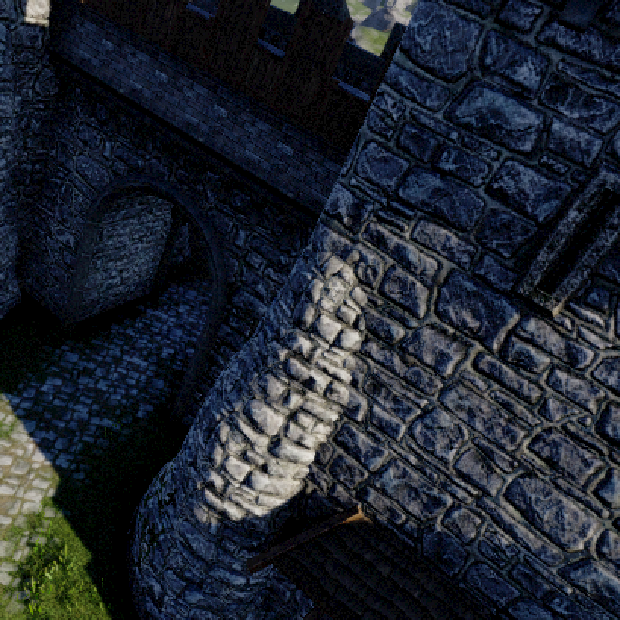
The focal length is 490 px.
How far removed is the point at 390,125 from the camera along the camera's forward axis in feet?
21.0

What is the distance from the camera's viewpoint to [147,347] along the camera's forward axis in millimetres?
17506

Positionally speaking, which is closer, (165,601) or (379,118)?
(379,118)

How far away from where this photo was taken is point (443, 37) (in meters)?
5.73

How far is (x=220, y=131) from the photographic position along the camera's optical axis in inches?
428

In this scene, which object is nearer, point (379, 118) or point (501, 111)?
point (501, 111)

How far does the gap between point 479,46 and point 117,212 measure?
1255cm

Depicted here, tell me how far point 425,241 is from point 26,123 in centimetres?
1250

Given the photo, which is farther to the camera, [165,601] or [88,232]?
[88,232]

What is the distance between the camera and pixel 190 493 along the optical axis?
1007cm

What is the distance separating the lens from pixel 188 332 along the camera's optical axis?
19.0 meters

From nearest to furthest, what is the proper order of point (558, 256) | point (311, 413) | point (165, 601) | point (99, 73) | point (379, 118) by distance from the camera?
point (558, 256) → point (379, 118) → point (311, 413) → point (165, 601) → point (99, 73)

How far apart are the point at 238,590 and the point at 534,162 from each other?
9711 mm

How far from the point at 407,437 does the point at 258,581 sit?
4.90 m

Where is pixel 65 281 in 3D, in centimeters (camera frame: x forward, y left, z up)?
(1600, 796, 104)

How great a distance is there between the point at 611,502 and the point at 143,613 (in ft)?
31.2

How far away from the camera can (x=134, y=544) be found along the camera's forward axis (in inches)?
462

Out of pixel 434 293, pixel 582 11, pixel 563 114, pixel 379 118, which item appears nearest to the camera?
pixel 582 11

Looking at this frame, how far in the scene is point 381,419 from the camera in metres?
8.15

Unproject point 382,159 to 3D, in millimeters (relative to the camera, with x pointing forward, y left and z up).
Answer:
(6635, -1040, 2149)

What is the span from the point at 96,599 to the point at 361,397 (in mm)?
7721

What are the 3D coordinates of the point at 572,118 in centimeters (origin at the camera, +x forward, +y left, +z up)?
(545, -311, 227)

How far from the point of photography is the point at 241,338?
13.3 metres
